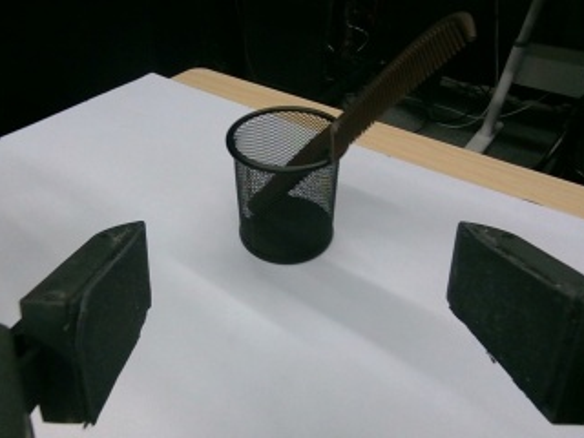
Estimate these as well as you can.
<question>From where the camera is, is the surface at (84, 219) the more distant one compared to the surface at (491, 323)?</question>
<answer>Yes.</answer>
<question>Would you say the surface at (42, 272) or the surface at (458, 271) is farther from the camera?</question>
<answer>The surface at (42, 272).</answer>
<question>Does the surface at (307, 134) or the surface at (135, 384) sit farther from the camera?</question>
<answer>The surface at (307, 134).</answer>
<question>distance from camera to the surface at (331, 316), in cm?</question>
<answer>29.3 cm.</answer>
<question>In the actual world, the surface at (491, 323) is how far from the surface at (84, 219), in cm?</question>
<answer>36.6 cm.</answer>
